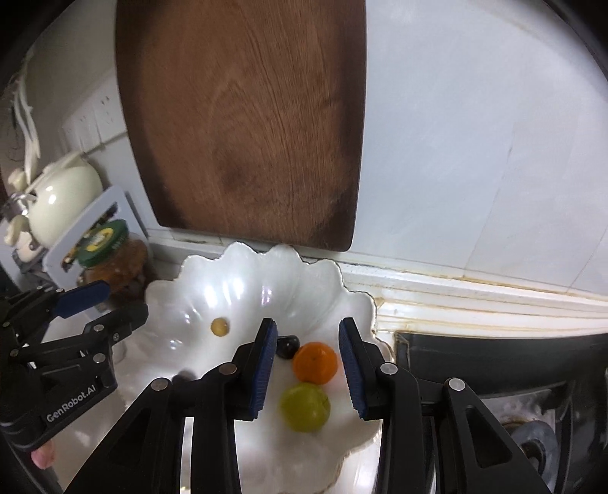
Of the pair the yellow berry at 219,327 and the green grape at 305,407, the one farther out is the yellow berry.
The depth of the white scalloped plate at 243,281 is 29.0 cm.
Along the camera's viewing axis, the spot at pixel 205,82 is 14.2 cm out.
The estimated depth of the brown wooden board at 243,122 from the camera is 16.5 cm.
Of the spot at pixel 213,239 and the spot at pixel 224,155, the one farther from the camera is the spot at pixel 213,239.
Looking through the camera, the spot at pixel 142,193 is about 29.3 cm away.
From the lens, the green lid at 110,251 is about 18.9 cm away.
